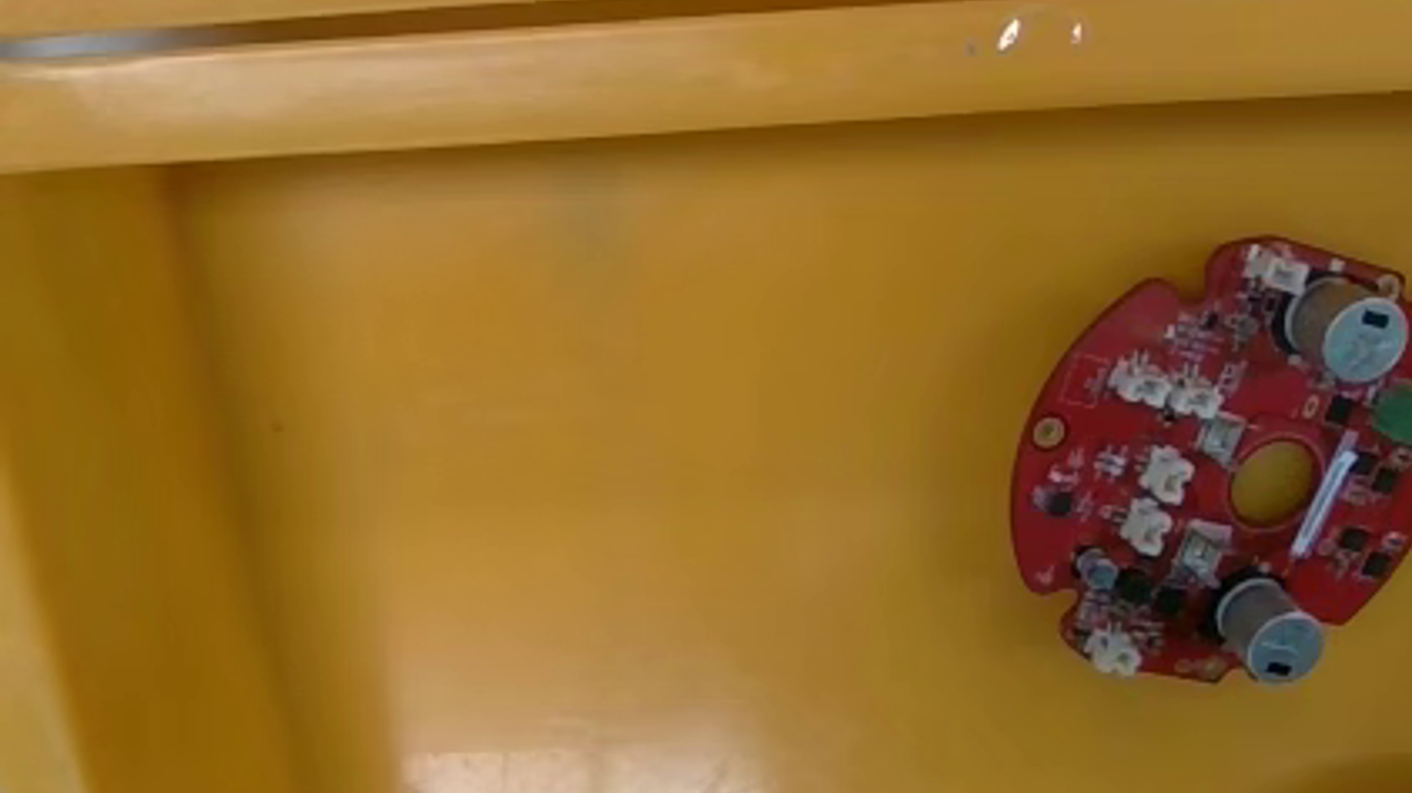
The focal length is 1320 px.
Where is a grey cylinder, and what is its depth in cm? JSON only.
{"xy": [1346, 332], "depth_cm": 22.9}
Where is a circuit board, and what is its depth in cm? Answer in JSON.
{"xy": [1129, 466], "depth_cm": 25.0}
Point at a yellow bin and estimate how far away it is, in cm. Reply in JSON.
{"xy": [670, 286], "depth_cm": 25.2}
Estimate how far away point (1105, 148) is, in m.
0.244
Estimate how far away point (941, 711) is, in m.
0.283
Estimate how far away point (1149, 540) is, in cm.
25.6
